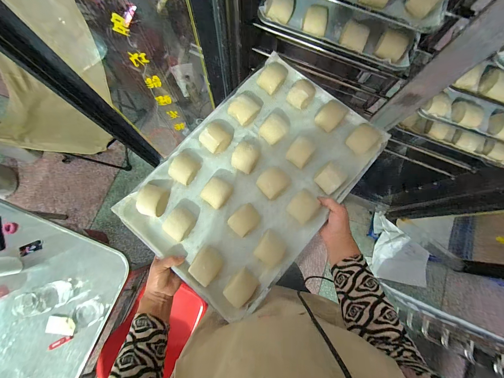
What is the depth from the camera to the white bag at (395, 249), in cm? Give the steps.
Edge pixels: (380, 212), (381, 279)
Physical size across the line of sight ~ 41.3 cm
Size in pixels = sqrt((381 - 380)**2 + (279 - 212)**2) = 67 px
Focal length ~ 220 px
Depth = focal length * physical size / size in pixels = 220 * 41.3 / 67 = 135.6 cm
